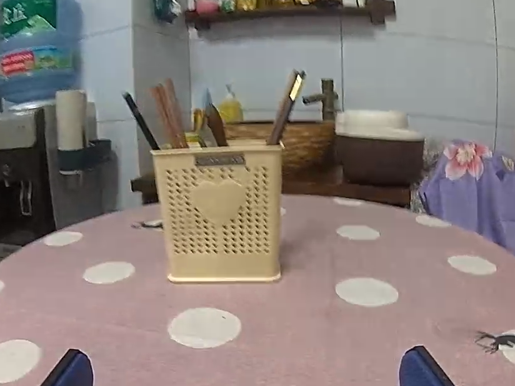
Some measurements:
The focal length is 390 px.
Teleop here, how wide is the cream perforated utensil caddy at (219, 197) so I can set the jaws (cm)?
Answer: 13.1 cm
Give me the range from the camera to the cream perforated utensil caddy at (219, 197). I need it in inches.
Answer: 16.2 in
